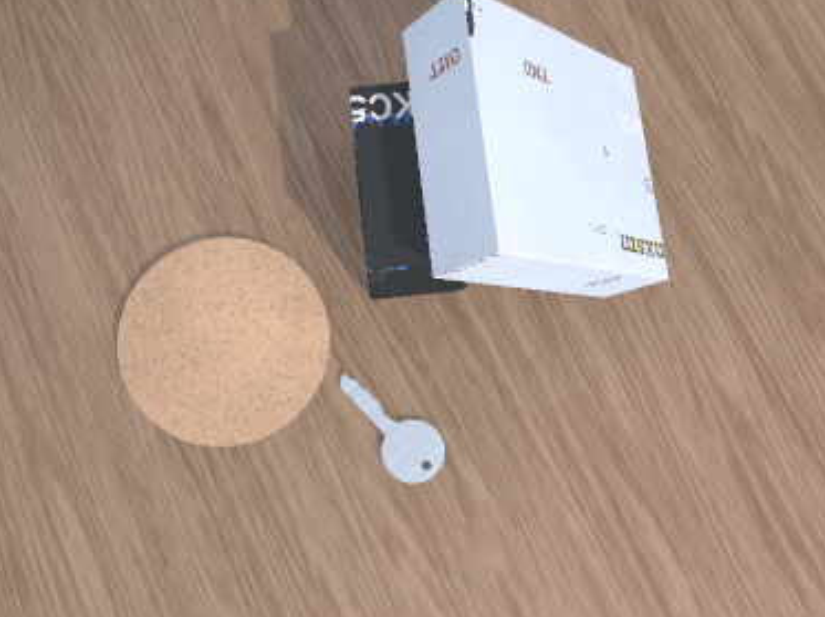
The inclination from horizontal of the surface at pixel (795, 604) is 0 degrees.
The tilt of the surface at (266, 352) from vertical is 90 degrees.
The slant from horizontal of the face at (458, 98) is 51 degrees.
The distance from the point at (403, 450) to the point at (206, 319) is 101 millimetres.
